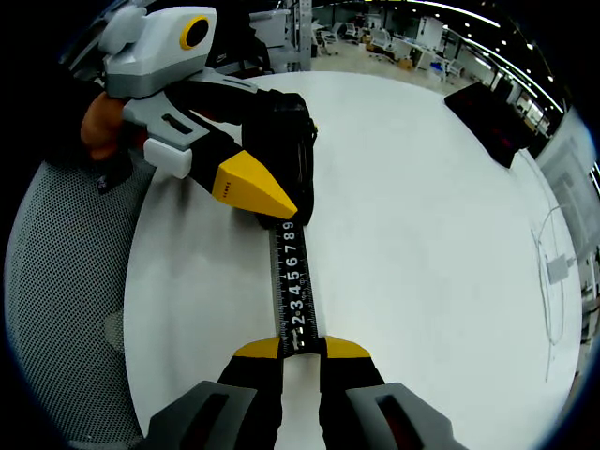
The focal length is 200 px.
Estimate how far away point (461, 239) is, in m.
0.156
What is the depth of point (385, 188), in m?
0.179
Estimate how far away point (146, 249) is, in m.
0.156
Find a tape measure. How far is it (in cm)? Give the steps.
Pixel: (292, 288)
Opposite edges: (274, 290), (310, 285)
Span in the image = sqrt((310 - 274)**2 + (290 - 285)**2) = 36 px
Physical span ~ 2.2 cm
Distance = focal length * physical span / span in the image = 200 * 2.2 / 36 = 12.2 cm
